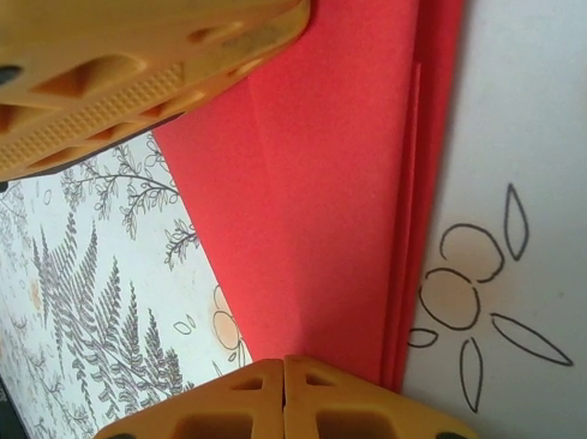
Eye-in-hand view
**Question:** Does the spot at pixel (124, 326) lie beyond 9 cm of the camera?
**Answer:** Yes.

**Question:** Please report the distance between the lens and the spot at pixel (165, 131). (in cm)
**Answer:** 10.5 cm.

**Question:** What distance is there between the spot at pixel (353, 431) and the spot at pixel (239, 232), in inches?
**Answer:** 1.6 in.

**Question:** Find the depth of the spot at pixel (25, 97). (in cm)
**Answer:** 4.7 cm.

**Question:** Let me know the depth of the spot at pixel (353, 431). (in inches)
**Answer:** 2.9 in.

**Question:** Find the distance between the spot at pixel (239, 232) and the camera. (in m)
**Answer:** 0.094 m.

